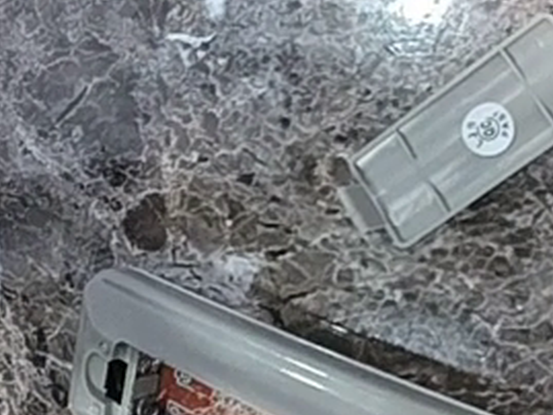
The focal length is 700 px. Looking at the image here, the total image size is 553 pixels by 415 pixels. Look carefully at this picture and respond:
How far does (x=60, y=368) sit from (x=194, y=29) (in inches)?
4.42

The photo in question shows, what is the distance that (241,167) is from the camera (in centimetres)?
17.6

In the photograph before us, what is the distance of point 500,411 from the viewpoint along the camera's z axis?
0.457ft

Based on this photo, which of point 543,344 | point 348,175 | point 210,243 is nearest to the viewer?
point 543,344

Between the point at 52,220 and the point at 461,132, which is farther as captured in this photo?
the point at 52,220

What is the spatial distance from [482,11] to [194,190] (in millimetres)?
86

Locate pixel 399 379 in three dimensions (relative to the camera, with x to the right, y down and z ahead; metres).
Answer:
(0.026, 0.037, 0.145)

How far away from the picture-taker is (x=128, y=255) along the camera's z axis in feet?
0.646

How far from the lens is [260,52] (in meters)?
0.173

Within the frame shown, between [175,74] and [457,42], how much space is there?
0.079 meters

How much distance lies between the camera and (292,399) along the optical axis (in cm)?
14.4

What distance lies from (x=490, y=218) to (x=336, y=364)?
0.145 feet

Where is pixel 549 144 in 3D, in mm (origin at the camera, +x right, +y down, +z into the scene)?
(54, -13, 132)

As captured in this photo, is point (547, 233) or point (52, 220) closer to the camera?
point (547, 233)

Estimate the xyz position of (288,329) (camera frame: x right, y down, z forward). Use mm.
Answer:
(3, 29, 168)

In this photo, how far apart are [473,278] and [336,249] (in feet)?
0.109

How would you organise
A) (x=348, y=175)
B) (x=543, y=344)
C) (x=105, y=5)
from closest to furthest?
(x=543, y=344) < (x=348, y=175) < (x=105, y=5)

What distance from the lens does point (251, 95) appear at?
0.175 metres

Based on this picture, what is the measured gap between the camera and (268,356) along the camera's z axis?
150 millimetres

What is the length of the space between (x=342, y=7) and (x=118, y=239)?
9.1 cm

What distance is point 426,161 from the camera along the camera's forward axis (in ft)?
0.480

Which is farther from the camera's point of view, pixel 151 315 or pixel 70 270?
pixel 70 270

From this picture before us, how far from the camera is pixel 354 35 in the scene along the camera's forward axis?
15.9cm
